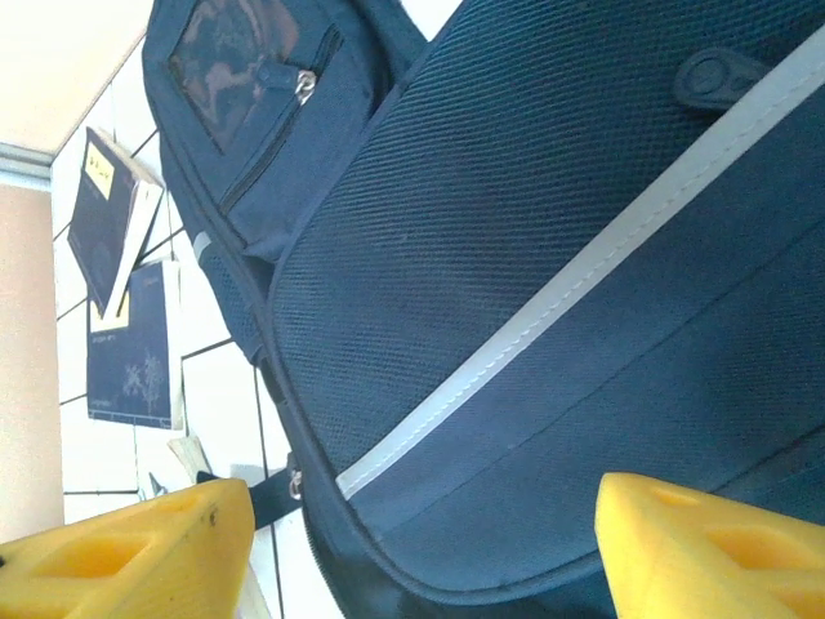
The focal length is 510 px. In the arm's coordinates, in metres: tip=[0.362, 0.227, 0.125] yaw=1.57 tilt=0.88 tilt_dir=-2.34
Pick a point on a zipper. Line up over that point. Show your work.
Zipper: pixel (307, 78)
Spot straight below the gripper: (574, 454)
Error right in the picture ≈ -0.111 m
Error up in the picture ≈ 0.152 m
Picture right, in the arm's axes = (cos(yaw), sin(yaw)) = (cos(1.57), sin(1.57)) = (0.001, 1.000)
Picture up, in the arm's axes = (-sin(yaw), cos(yaw)) = (-1.000, 0.001)
Move = error right × picture right + error up × picture up = -0.111 × (0.001, 1.000) + 0.152 × (-1.000, 0.001) = (-0.152, -0.111) m
Target = tip + move = (0.362, 0.227) + (-0.152, -0.111) = (0.210, 0.116) m
Distance to move = √((-0.152)² + (-0.111)²) = 0.188 m
Lined up to begin with (within 0.02 m)? 0.188 ≥ 0.02, so no
